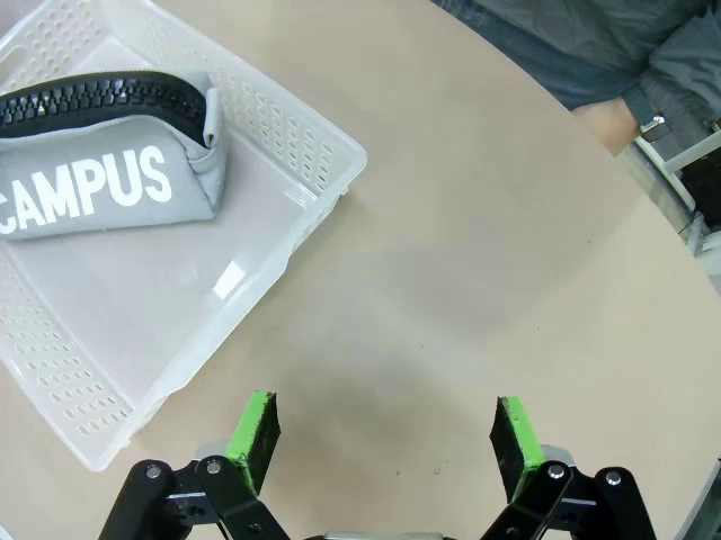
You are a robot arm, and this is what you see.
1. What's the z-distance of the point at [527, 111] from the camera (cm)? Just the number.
30.6
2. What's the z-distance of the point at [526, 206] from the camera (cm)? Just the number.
29.0
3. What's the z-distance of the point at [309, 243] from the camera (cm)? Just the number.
26.5
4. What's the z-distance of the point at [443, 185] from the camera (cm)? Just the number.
28.3
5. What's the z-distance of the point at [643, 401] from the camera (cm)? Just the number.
27.7
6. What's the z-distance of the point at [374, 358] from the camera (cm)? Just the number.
25.8
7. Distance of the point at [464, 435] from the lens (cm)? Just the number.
25.6
